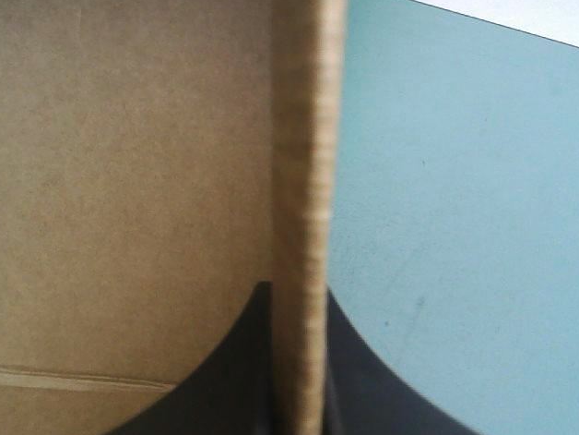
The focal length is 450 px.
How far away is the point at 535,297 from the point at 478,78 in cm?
24.9

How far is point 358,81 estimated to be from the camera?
51.9 cm

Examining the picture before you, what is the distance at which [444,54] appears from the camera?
533mm

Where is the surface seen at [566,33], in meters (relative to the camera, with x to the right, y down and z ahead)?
(0.327, -0.217, 0.534)

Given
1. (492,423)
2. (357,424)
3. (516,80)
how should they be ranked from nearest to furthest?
(357,424) → (492,423) → (516,80)

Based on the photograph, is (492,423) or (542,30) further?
(542,30)

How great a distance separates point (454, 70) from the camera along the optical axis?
0.52 m

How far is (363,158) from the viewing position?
481mm

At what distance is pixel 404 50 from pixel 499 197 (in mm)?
206

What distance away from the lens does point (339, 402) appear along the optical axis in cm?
7.0

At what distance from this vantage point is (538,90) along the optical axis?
512 millimetres

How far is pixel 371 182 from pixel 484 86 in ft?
0.60

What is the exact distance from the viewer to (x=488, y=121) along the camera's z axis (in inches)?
19.56

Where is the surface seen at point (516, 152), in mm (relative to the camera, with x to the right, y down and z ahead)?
(239, -68, 483)

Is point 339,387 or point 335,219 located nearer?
point 339,387

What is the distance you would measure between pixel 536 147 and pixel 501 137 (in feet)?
0.12

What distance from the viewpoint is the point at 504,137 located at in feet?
1.61

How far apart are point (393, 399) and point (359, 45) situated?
0.53 m

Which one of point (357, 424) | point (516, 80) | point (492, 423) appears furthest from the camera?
point (516, 80)

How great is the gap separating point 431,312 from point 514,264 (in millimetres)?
95

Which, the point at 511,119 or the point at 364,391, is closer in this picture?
the point at 364,391

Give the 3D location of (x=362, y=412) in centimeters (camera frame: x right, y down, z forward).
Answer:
(1.0, 2.8, 6.7)

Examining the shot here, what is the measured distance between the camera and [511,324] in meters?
0.42
